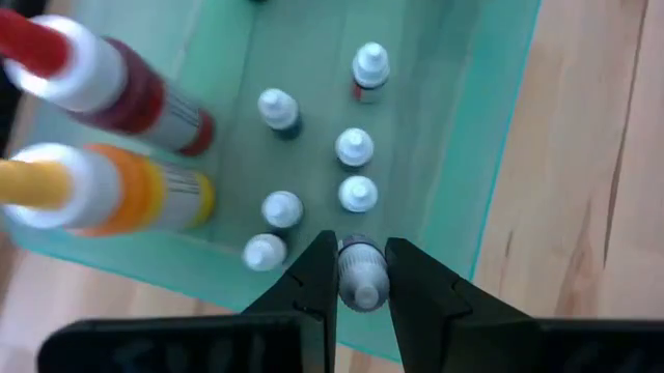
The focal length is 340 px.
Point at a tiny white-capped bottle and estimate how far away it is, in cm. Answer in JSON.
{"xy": [277, 105], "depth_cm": 15.3}
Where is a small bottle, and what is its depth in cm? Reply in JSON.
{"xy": [84, 72], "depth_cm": 10.5}
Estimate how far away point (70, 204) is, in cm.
10.1
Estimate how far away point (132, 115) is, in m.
0.126
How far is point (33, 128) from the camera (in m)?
0.202
